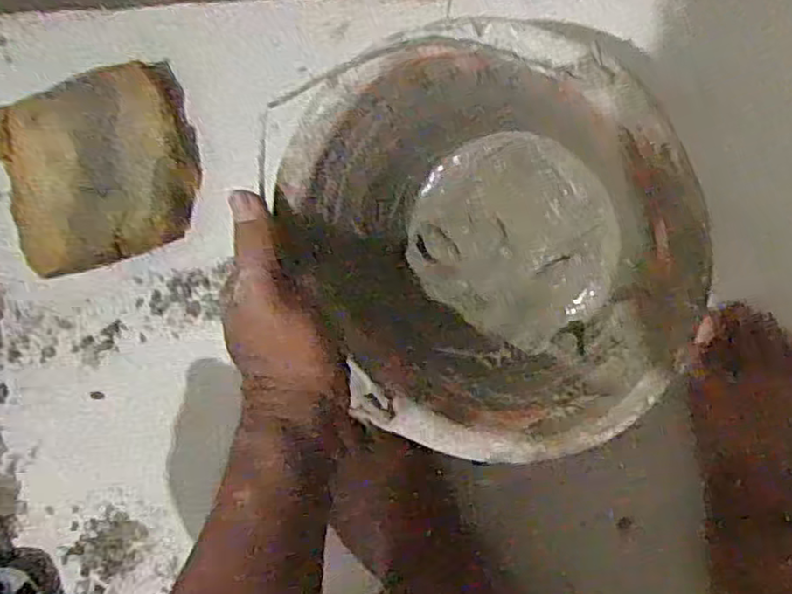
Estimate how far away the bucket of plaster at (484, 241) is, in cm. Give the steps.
Edge pixels: (260, 193), (703, 193)
True size ~ 29.5 cm
Apparent size = 703 - 260 = 443 px
Focal length ~ 690 px
Depth = focal length * true size / apparent size = 690 * 29.5 / 443 = 45.9 cm
